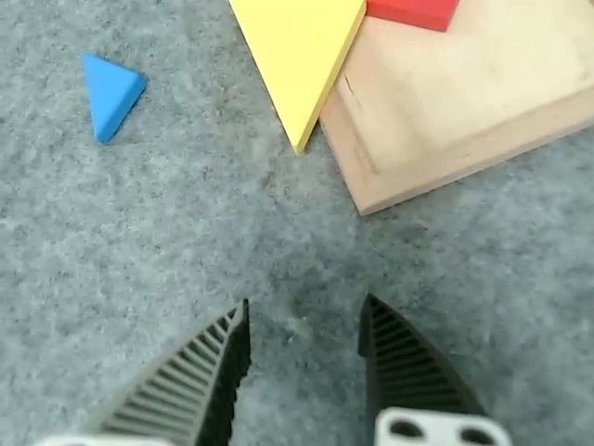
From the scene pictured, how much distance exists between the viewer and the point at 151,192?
170 millimetres

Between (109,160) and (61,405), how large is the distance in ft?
0.322

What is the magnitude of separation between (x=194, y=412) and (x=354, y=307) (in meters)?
0.076

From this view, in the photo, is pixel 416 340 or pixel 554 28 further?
pixel 554 28

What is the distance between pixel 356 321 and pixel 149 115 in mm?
118

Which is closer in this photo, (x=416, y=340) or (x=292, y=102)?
(x=416, y=340)

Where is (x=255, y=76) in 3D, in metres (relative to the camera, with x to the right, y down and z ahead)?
(-0.016, -0.060, 0.170)

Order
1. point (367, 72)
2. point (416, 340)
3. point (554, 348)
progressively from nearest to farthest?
point (416, 340) → point (554, 348) → point (367, 72)

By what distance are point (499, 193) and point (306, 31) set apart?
0.091 m

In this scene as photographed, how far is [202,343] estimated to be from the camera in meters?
0.100

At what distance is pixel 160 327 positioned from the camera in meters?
0.158

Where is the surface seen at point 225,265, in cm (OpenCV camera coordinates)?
(-2.5, 1.5, 15.7)

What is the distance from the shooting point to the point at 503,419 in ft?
0.420

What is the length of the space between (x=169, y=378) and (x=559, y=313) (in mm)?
117

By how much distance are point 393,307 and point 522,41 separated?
0.104 m

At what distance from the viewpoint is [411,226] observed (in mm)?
145

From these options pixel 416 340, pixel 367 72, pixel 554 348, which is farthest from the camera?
pixel 367 72

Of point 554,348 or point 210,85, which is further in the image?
point 210,85

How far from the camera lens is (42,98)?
0.191m

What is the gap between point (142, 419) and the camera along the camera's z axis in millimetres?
79

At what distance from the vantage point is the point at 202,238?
16.1 cm

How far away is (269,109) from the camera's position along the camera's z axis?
166 millimetres

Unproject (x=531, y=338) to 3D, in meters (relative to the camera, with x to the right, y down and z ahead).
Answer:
(0.074, 0.036, 0.131)
